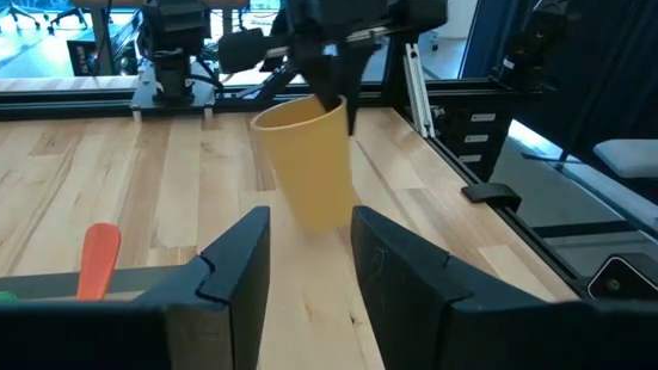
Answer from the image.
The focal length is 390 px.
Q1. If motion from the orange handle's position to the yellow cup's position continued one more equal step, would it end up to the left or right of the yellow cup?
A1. right

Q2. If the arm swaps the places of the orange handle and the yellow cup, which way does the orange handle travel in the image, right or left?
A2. right

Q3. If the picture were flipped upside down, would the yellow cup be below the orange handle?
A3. yes

